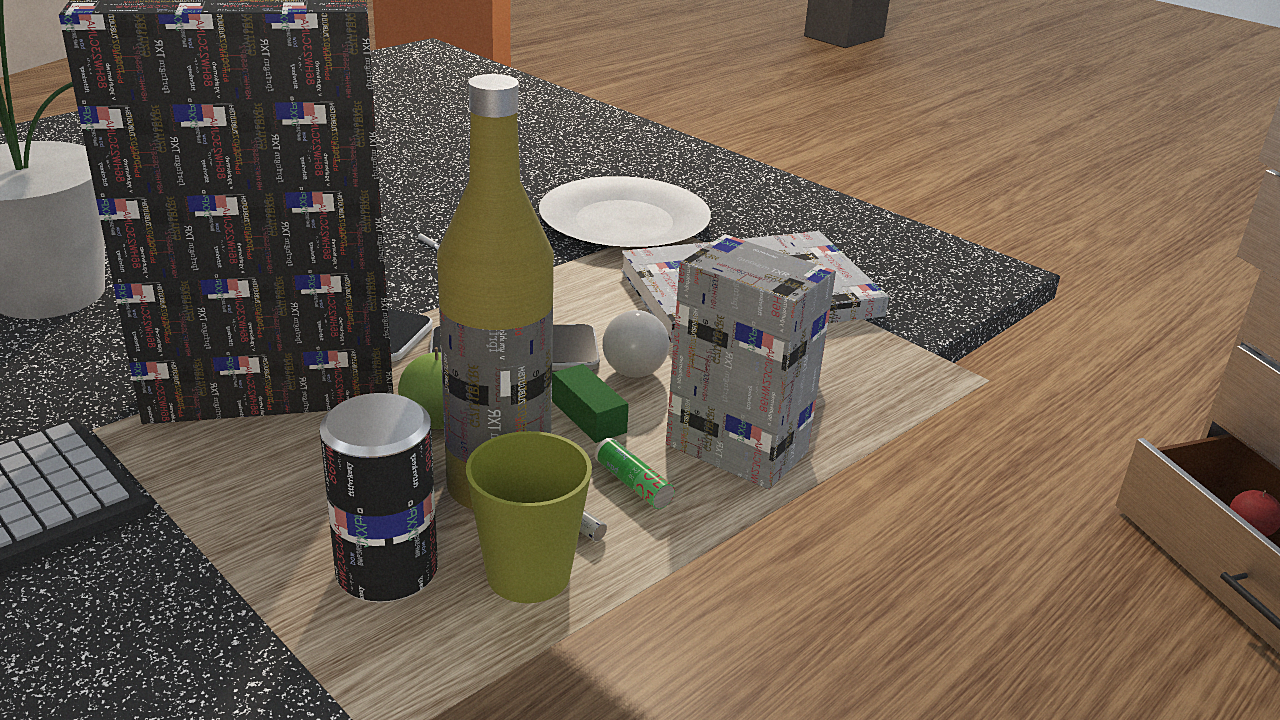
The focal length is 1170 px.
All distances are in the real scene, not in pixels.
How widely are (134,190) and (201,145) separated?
0.057m

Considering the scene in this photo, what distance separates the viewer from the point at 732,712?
1.468 m

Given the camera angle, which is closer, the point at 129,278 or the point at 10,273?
the point at 129,278

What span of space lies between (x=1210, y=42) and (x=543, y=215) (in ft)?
13.034

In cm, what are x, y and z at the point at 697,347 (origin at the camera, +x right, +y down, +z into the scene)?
(4.2, -0.9, 85.5)

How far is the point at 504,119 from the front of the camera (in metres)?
0.708

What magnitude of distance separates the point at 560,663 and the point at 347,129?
90.5 centimetres

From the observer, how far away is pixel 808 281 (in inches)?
32.11

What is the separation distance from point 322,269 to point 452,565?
0.246 metres

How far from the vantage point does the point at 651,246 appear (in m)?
1.219

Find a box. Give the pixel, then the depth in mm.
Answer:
(747, 357), 832 mm

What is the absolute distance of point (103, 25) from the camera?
2.454ft

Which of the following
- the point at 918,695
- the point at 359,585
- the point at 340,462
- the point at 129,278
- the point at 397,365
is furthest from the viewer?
the point at 918,695

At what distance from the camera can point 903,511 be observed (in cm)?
183.6

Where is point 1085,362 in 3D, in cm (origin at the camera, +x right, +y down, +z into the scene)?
(86.2, 0.5, 226.7)

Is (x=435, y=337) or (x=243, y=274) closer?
(x=243, y=274)

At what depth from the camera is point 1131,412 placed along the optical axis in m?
2.120

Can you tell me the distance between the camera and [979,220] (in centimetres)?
282.9

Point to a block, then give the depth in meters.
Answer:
[590, 403], 0.908 meters
